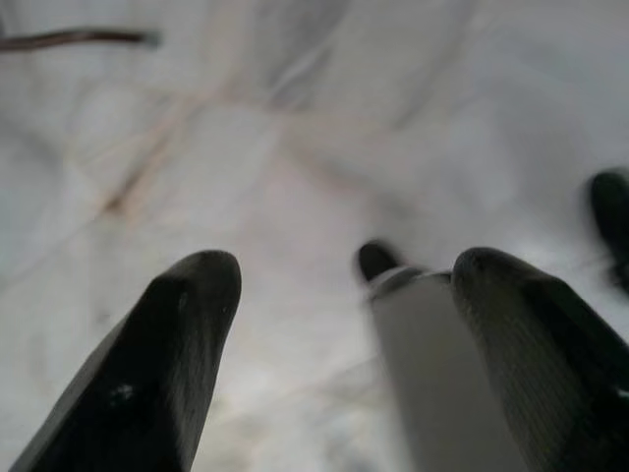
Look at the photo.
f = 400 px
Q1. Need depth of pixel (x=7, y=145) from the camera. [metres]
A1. 0.778 m

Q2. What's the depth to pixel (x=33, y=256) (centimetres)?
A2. 76.8 cm

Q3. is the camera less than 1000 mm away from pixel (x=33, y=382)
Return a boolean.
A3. true

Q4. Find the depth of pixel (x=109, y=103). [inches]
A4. 29.1 in

